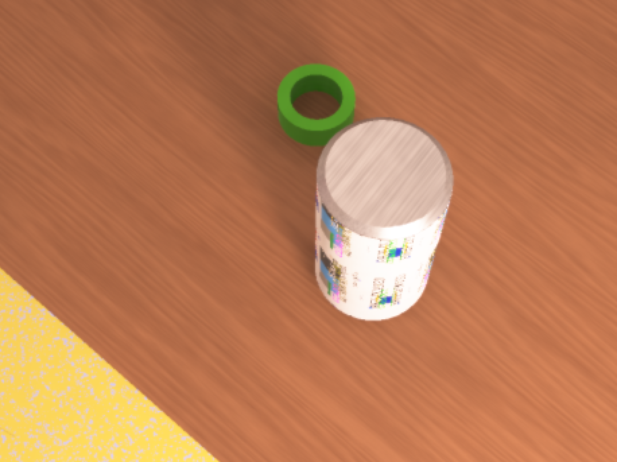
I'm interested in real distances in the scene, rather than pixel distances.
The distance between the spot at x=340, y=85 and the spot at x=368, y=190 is 6 inches.
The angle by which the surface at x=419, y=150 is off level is 0 degrees.
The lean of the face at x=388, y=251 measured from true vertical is 0 degrees.
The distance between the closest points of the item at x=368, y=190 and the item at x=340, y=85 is 2 inches.
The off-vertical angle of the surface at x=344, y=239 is 0 degrees.
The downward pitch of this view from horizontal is 66 degrees.
